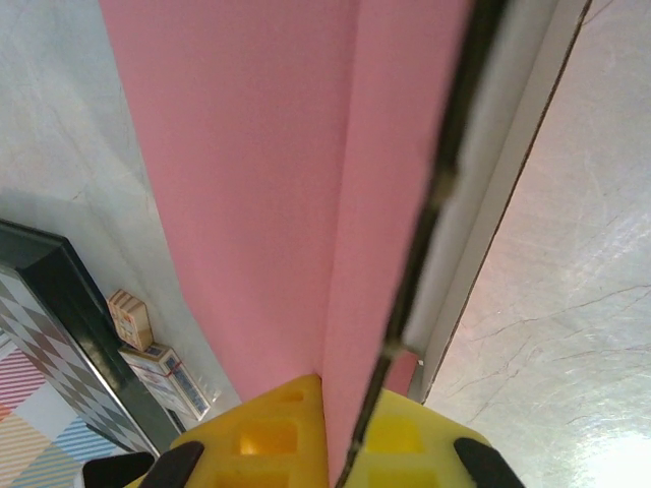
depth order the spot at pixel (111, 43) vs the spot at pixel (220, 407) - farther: spot at pixel (220, 407)
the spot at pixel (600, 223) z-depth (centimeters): 12.8
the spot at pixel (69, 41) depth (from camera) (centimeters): 19.0
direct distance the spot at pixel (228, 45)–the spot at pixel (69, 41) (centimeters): 11.0
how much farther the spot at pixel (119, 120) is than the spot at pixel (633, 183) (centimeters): 9.1
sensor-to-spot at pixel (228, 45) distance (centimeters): 13.3
